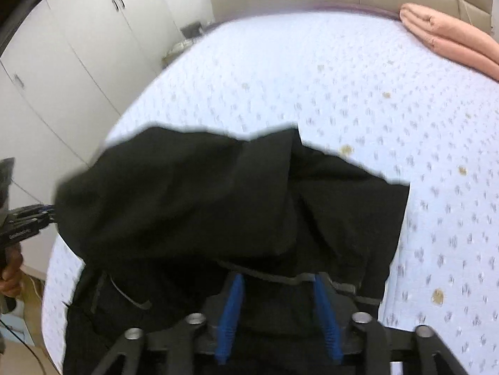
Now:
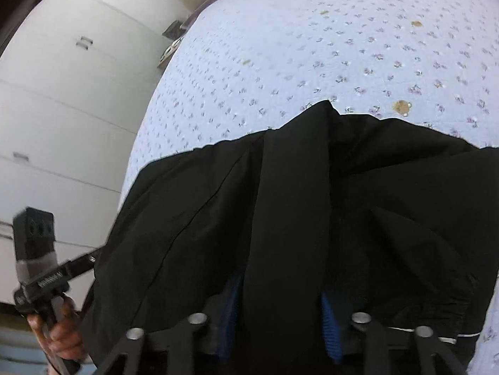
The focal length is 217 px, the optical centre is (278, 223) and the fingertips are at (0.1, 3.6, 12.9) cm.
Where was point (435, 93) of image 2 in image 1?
[375, 146]
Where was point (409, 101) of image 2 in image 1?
[352, 148]
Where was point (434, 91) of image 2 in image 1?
[375, 145]
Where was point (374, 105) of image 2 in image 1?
[326, 144]
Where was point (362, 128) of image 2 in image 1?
[312, 152]
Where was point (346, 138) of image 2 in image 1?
[300, 155]
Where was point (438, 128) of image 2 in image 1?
[368, 169]
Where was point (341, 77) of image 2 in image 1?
[310, 119]
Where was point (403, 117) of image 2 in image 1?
[344, 157]
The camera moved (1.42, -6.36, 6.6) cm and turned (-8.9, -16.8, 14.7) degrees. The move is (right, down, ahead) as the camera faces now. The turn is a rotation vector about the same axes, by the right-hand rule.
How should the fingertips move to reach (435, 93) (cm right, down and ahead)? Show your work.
In image 1: (375, 146)
Lens distortion: too large to triangulate
Depth ≈ 15.8 cm
Right of the camera ≈ 17.4 cm
Down from the camera ≈ -14.3 cm
From the fingertips = (right, down, depth) − fingertips = (17.4, -14.3, 15.8) − (0.1, 3.6, 12.9) = (17.3, -17.9, 2.9) cm
Is that point where the fingertips would close? no
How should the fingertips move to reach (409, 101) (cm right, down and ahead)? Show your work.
In image 1: (352, 148)
Lens distortion: too large to triangulate
Depth ≈ 17.5 cm
Right of the camera ≈ 14.1 cm
Down from the camera ≈ -13.1 cm
From the fingertips = (right, down, depth) − fingertips = (14.1, -13.1, 17.5) − (0.1, 3.6, 12.9) = (14.0, -16.7, 4.6) cm
Is that point where the fingertips would close? no
